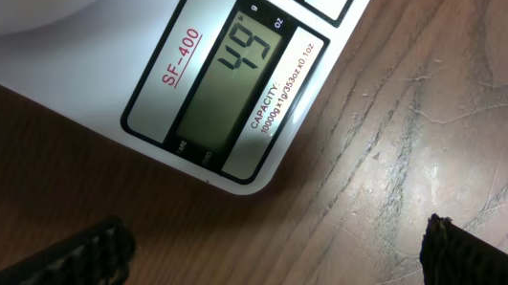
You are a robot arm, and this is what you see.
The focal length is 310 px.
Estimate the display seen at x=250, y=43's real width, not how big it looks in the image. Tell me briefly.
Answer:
About 1.9 centimetres, judging by the image.
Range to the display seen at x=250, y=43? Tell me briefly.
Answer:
It's 12.1 centimetres away.
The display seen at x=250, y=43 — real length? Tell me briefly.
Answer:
5.3 centimetres, roughly.
